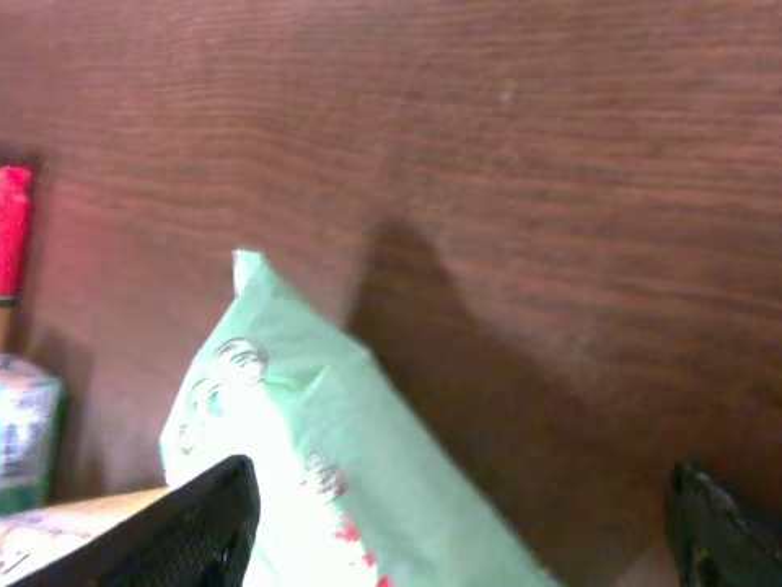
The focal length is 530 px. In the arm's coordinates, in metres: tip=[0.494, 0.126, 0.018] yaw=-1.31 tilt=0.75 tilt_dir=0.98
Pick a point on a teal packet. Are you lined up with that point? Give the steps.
Teal packet: pixel (0, 392)
Going straight down, the gripper lands at: (530, 457)
Error right in the picture ≈ -0.236 m
Error up in the picture ≈ 0.005 m
Picture right, in the arm's axes = (cos(yaw), sin(yaw)) = (cos(-1.31), sin(-1.31)) = (0.258, -0.966)
Picture up, in the arm's axes = (-sin(yaw), cos(yaw)) = (0.966, 0.258)
Move = error right * picture right + error up * picture up = -0.236 * (0.258, -0.966) + 0.005 * (0.966, 0.258) = (-0.056, 0.229) m
New position = tip + move = (0.494, 0.126) + (-0.056, 0.229) = (0.438, 0.355) m
Distance to move = sqrt((-0.056)^2 + 0.229^2) = 0.236 m
Lined up (within 0.02 m)? 0.236 >= 0.02, so no
